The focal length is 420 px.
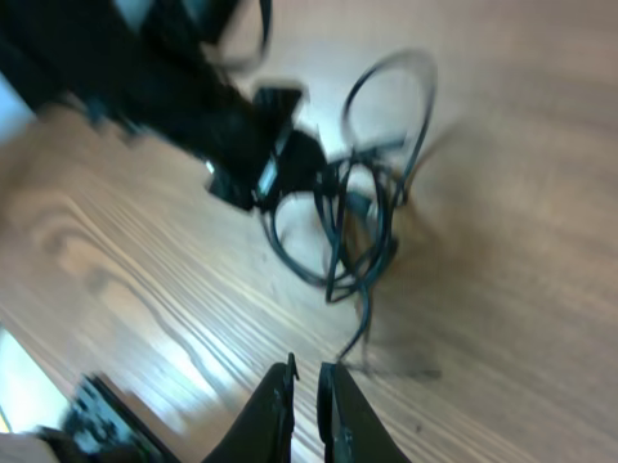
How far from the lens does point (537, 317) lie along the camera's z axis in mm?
360

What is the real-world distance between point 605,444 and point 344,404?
362mm

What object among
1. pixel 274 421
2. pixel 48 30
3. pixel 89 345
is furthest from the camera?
pixel 89 345

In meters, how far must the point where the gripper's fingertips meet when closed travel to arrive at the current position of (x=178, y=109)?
0.211

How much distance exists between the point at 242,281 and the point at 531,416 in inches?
12.64

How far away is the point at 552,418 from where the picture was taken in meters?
0.339

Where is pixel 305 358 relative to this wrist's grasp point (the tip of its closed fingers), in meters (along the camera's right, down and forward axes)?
(-0.003, 0.100, 0.349)

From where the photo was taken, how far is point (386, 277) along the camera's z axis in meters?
0.426

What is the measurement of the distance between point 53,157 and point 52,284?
0.233m

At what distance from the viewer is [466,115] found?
0.428 m

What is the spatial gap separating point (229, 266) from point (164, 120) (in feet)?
0.918

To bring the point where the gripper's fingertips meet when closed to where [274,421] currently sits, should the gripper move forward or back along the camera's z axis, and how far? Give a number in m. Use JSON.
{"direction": "back", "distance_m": 0.028}

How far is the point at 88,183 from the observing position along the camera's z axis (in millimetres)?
672

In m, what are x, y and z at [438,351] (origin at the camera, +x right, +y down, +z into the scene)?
(0.121, 0.112, 0.389)

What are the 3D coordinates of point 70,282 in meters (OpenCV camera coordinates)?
(-0.365, 0.078, 0.637)

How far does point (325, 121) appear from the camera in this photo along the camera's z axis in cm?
50.1

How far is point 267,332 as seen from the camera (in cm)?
47.1

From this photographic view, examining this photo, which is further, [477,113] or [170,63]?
[477,113]

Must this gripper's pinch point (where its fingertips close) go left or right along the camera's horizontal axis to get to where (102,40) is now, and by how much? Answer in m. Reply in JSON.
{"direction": "left", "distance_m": 0.101}

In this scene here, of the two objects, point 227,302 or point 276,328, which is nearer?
point 276,328

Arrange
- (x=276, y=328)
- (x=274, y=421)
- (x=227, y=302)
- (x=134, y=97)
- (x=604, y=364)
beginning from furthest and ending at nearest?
(x=227, y=302) > (x=276, y=328) > (x=604, y=364) > (x=134, y=97) > (x=274, y=421)

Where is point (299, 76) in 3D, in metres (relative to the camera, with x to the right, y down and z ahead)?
(-0.012, -0.199, 0.535)

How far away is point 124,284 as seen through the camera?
585 millimetres

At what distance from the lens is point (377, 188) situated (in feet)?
1.468

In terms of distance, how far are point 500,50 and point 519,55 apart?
20 mm

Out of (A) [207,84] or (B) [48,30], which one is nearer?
(B) [48,30]

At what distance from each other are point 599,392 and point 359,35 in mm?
444
